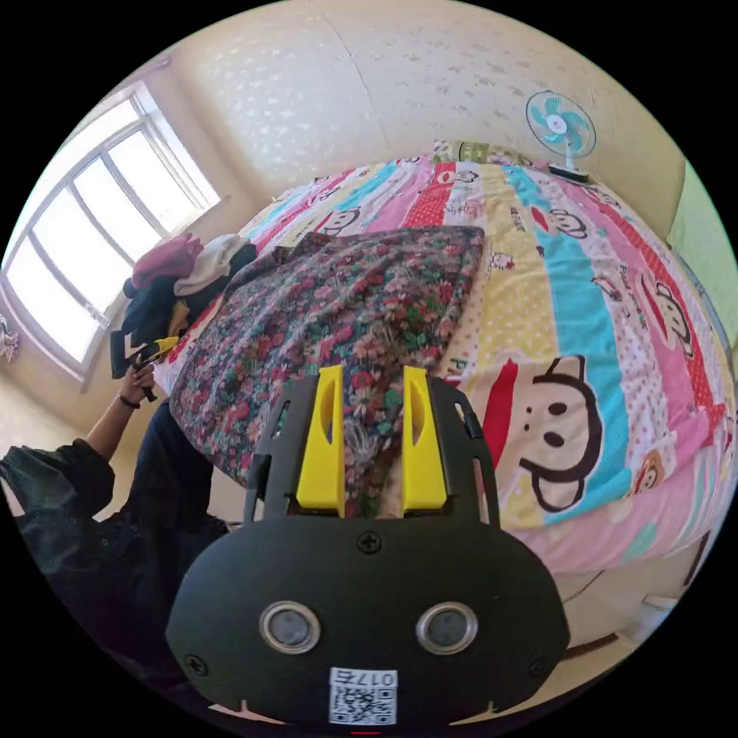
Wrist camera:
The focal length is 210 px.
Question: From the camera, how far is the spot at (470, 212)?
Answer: Looks like 17.5 inches.

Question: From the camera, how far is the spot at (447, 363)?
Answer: Looks like 10.8 inches.

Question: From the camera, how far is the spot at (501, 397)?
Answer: Looks like 9.0 inches.

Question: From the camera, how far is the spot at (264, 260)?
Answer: Looks like 20.7 inches.

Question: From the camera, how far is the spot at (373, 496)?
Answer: Looks like 8.2 inches.

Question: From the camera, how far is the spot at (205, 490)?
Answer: Looks like 18.8 inches.

